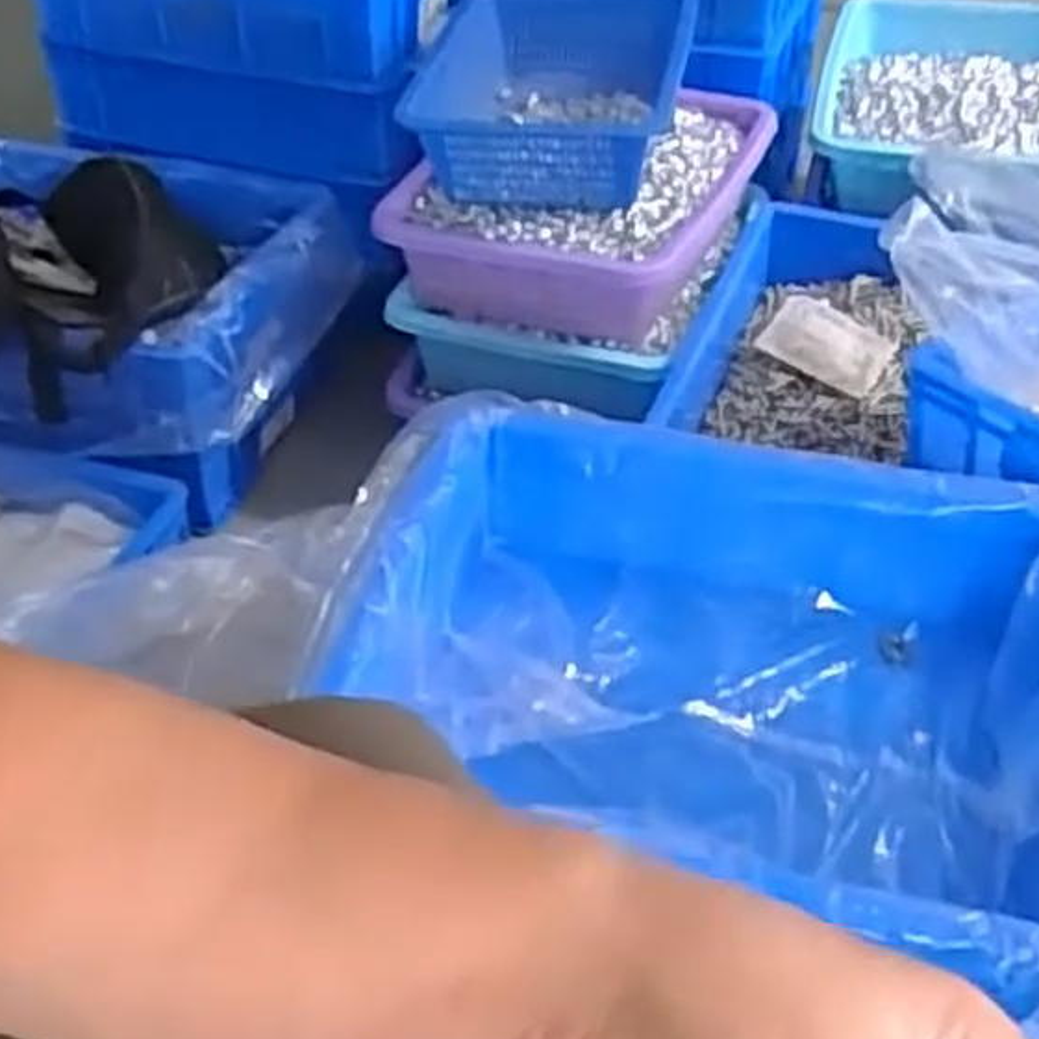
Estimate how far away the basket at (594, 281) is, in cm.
128.3
